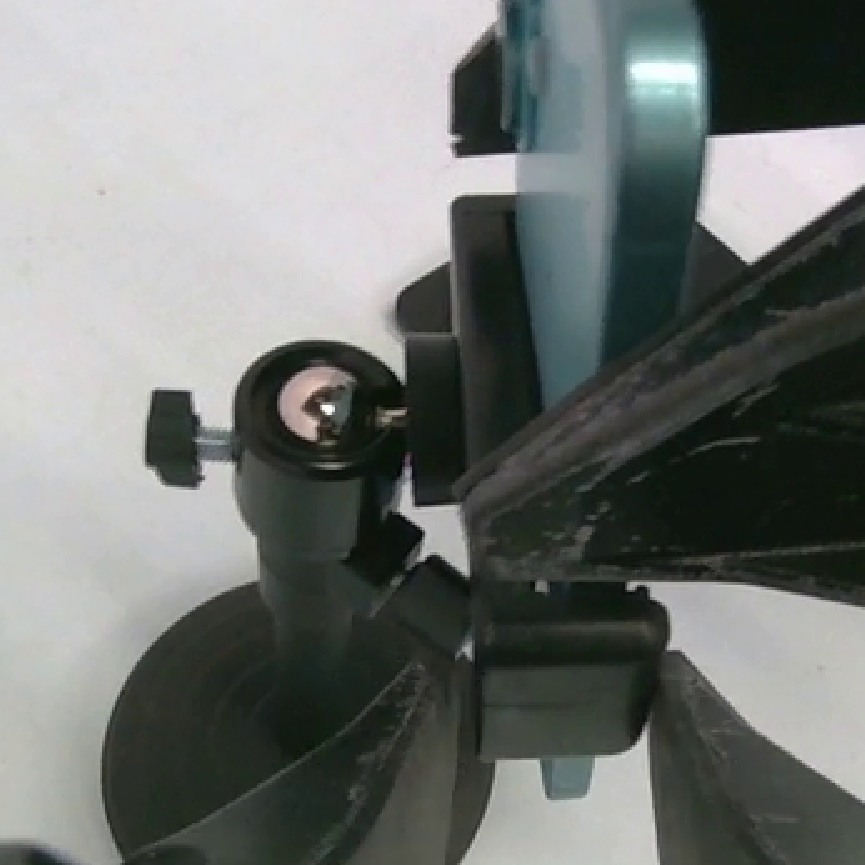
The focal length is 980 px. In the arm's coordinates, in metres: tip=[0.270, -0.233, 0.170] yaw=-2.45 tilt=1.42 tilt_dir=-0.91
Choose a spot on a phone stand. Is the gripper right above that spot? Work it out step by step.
Phone stand: at (288, 588)
Spot straight below the gripper: (551, 646)
Offset right in the picture ≈ -0.047 m
Offset up in the picture ≈ 0.039 m
Picture right, in the arm's axes = (cos(yaw), sin(yaw)) = (cos(-2.45), sin(-2.45)) = (-0.770, -0.638)
Picture up, in the arm's axes = (-sin(yaw), cos(yaw)) = (0.638, -0.770)
Move = offset right × picture right + offset up × picture up = -0.047 × (-0.770, -0.638) + 0.039 × (0.638, -0.770) = (0.061, 0.000) m
New position = tip + move = (0.270, -0.233) + (0.061, 0.000) = (0.331, -0.233) m
Length of the move = √(0.061² + 0.000²) = 0.061 m
Lined up (within 0.02 m)? 0.061 ≥ 0.02, so no
